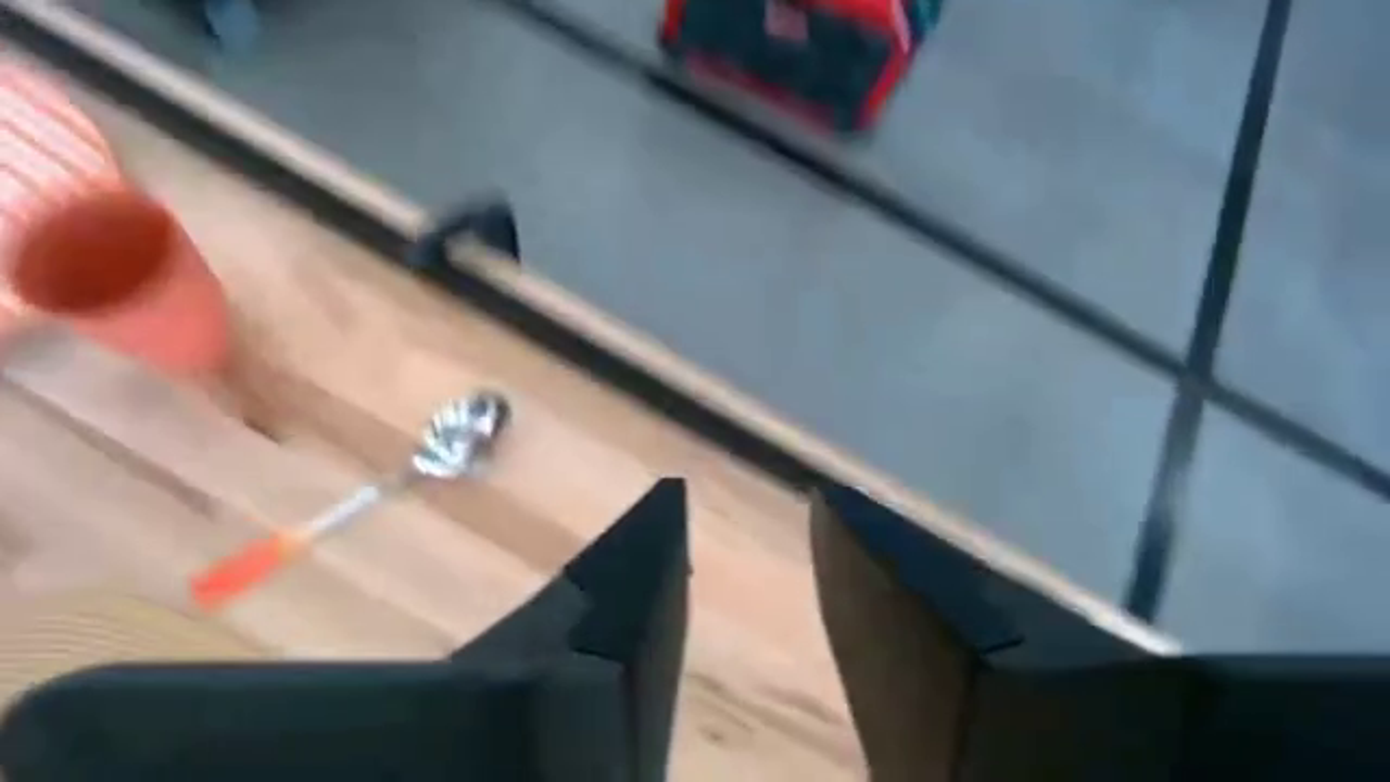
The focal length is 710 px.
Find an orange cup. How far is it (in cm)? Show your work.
Pixel: (109, 274)
Edge pixels: (107, 347), (140, 194)
Span in pixels = sqrt((140 - 107)^2 + (347 - 194)^2) = 157 px
Physical span ≈ 8.2 cm
Depth = focal length * physical span / span in pixels = 710 * 8.2 / 157 = 37.1 cm
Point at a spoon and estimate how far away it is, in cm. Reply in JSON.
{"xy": [465, 426], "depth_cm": 45.7}
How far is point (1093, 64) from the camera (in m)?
1.963
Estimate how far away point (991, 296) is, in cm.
162.1
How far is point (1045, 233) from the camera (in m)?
1.719
